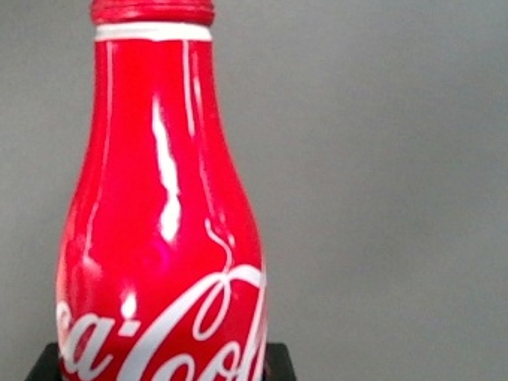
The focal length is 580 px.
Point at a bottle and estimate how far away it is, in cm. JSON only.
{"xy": [160, 278], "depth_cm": 12.0}
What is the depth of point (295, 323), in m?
0.376
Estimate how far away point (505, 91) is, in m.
0.366
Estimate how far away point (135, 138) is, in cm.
12.5
